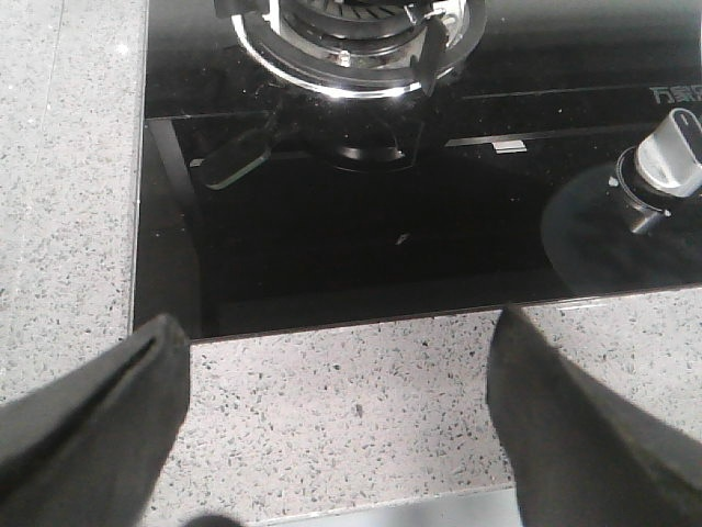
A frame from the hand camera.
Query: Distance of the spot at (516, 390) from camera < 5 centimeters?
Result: no
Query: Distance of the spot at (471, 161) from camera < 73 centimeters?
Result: yes
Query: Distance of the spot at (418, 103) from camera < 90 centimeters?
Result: yes
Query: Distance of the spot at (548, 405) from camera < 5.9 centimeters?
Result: no
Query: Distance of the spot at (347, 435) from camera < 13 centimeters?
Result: no
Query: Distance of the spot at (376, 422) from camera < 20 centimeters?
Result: no
